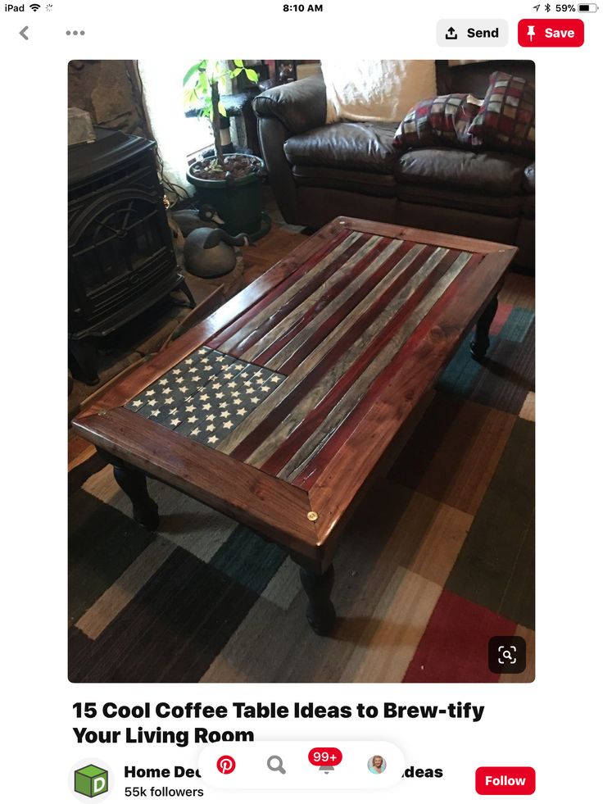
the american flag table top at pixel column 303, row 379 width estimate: 0.58 meters
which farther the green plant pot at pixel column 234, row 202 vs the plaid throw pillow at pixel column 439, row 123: the green plant pot
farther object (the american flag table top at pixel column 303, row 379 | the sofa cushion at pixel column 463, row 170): the sofa cushion
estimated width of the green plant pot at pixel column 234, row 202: 0.35 meters
